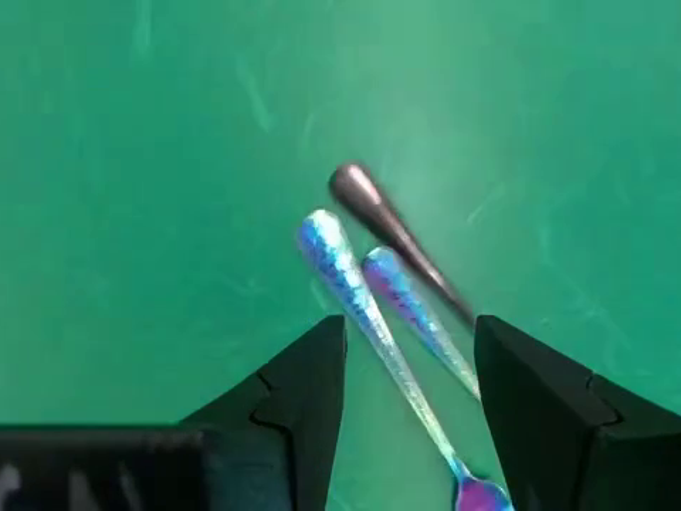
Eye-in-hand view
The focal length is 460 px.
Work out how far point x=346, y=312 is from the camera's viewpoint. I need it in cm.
20.9 centimeters
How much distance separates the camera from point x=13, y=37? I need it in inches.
8.0 inches
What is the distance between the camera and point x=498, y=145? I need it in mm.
216 millimeters
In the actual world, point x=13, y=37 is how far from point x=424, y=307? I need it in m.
0.214 meters
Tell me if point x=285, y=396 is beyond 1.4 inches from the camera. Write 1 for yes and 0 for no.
1
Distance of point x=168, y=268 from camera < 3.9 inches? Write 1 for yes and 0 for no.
0
